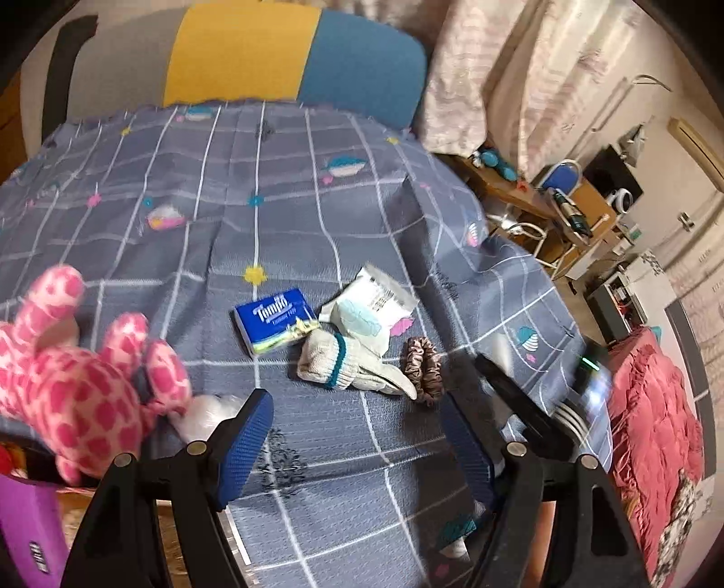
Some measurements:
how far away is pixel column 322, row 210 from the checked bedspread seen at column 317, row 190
Approx. 4 centimeters
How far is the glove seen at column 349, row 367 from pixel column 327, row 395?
Approx. 5 centimeters
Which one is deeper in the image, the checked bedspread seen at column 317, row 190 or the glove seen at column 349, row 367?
The checked bedspread
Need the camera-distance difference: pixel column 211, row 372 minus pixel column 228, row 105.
Approx. -23 centimeters
